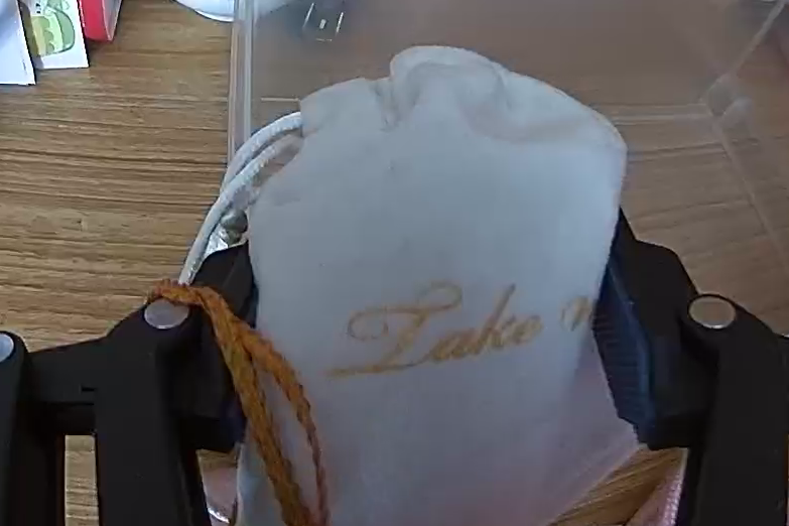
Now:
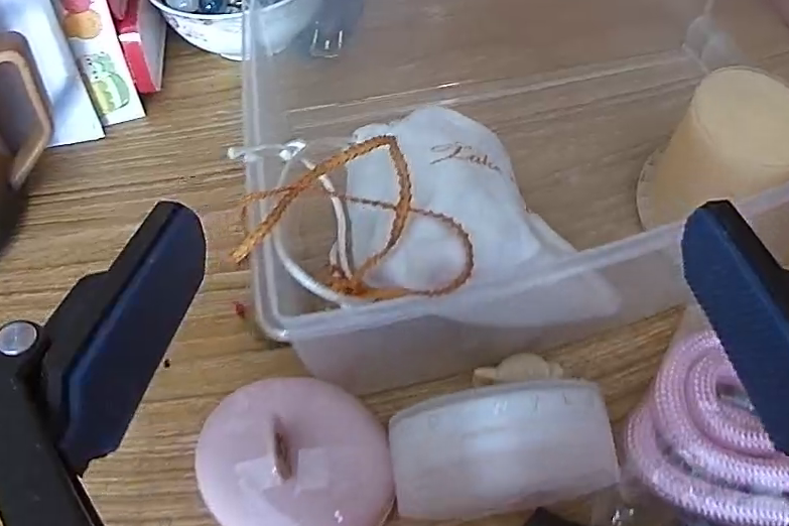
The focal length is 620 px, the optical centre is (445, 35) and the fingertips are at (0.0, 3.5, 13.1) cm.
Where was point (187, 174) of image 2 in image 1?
[129, 155]
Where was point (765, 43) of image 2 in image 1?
[782, 119]
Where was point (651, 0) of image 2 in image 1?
[683, 49]
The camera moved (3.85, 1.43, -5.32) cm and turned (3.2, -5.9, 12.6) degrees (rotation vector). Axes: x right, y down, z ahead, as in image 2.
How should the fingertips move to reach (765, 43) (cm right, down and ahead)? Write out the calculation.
Same point in image 1: (782, 119)
Lens distortion: too large to triangulate
Depth by eye: about 29.8 cm
Right of the camera: about 17.0 cm
Down from the camera: about 0.4 cm
Offset = (right, down, depth) - fingertips = (17.0, 0.4, 29.8) - (0.0, 3.5, 13.1) = (17.0, -3.1, 16.7) cm
Would the fingertips close on that exact spot? no
